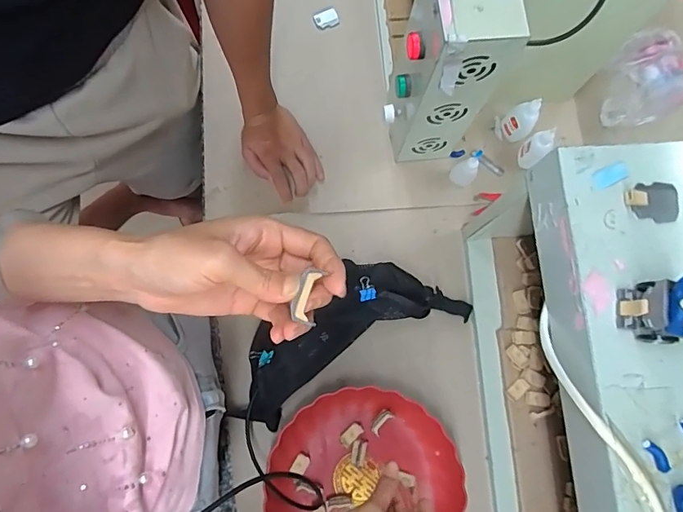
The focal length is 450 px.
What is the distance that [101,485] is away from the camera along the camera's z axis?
301mm

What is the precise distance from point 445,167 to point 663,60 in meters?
0.408

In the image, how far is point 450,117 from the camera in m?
0.590

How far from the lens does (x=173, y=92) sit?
61.8cm

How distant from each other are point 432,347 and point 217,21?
50.8 cm

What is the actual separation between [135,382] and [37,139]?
0.380 m

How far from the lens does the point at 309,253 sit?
0.969 ft

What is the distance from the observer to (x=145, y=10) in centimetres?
51.9

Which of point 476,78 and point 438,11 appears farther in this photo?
point 476,78

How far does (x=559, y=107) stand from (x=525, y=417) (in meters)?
0.490

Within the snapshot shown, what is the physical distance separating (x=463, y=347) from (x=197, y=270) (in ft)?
1.625

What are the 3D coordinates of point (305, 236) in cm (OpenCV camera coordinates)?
(-2.4, -1.2, 29.4)

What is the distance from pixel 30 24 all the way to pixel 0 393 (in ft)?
1.059

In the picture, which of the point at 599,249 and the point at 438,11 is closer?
the point at 599,249

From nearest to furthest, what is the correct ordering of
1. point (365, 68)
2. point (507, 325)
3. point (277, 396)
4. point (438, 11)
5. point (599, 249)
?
point (599, 249), point (438, 11), point (277, 396), point (507, 325), point (365, 68)

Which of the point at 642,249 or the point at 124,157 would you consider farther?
the point at 124,157

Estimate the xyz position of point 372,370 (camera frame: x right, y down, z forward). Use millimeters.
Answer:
(43, 163, 648)

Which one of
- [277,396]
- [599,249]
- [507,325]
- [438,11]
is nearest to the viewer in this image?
[599,249]

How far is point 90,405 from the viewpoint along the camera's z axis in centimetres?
30.3

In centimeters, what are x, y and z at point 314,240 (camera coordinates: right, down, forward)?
(-1.8, -1.0, 29.5)

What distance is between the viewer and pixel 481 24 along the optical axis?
1.467 feet

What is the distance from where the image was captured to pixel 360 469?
0.609 meters

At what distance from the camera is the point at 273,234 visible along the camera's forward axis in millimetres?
288
